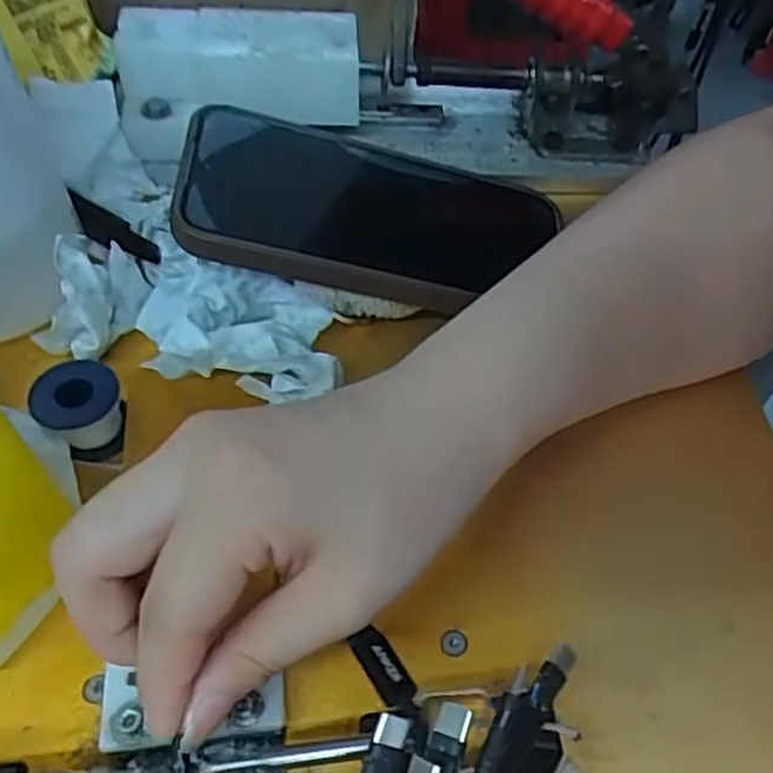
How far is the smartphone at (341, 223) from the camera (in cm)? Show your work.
Edge pixels: (182, 149), (546, 244)
Actual size across the view: about 15.5 cm
Size in the image = sqrt((546 - 182)^2 + (244 - 149)^2) = 376 px
Focal length: about 780 px
Depth = focal length * actual size / size in the image = 780 * 15.5 / 376 = 32.2 cm
